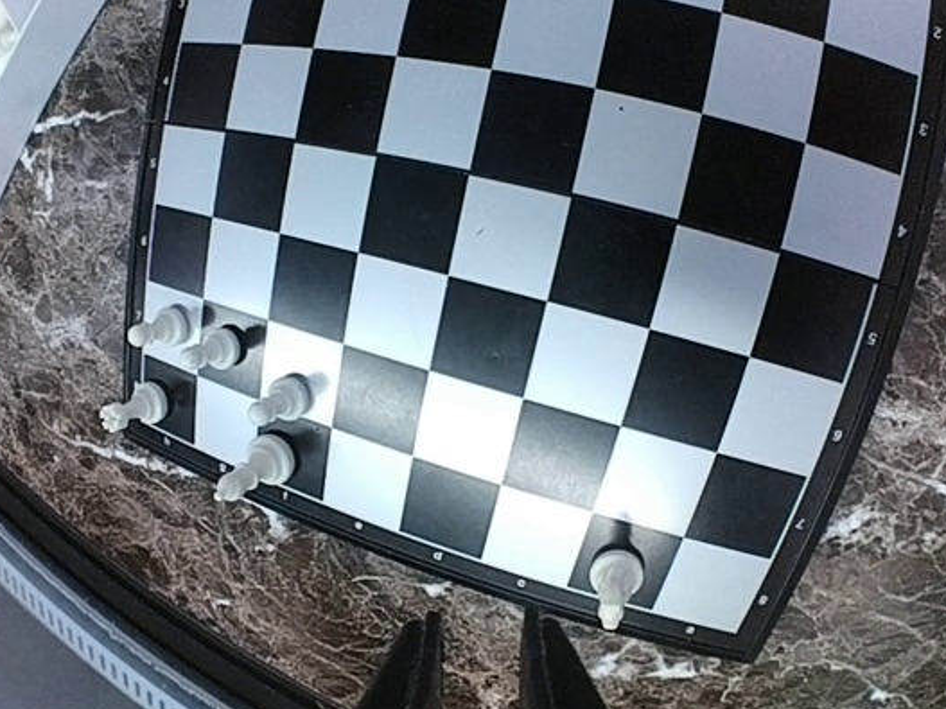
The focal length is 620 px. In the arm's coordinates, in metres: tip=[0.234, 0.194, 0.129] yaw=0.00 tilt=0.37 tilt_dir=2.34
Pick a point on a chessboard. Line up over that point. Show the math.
Chessboard: pixel (560, 182)
Going straight down, the gripper lands at: (565, 438)
Offset right in the picture ≈ -0.002 m
Offset up in the picture ≈ 0.079 m
Picture right, in the arm's axes = (cos(yaw), sin(yaw)) = (cos(0.00), sin(0.00)) = (1.000, 0.000)
Picture up, in the arm's axes = (-sin(yaw), cos(yaw)) = (0.000, 1.000)
Move = offset right * picture right + offset up * picture up = -0.002 * (1.000, 0.000) + 0.079 * (0.000, 1.000) = (-0.002, 0.079) m
Target = tip + move = (0.234, 0.194) + (-0.002, 0.079) = (0.232, 0.273) m
Distance to move = sqrt((-0.002)^2 + 0.079^2) = 0.079 m
Lined up already (within 0.02 m)? 0.079 >= 0.02, so no
